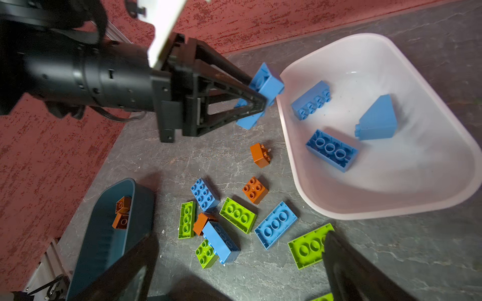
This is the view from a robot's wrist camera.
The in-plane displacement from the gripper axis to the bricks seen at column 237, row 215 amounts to 0.2 cm to the right and 14.8 cm down.
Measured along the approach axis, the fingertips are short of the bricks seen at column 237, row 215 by 15.2 cm.
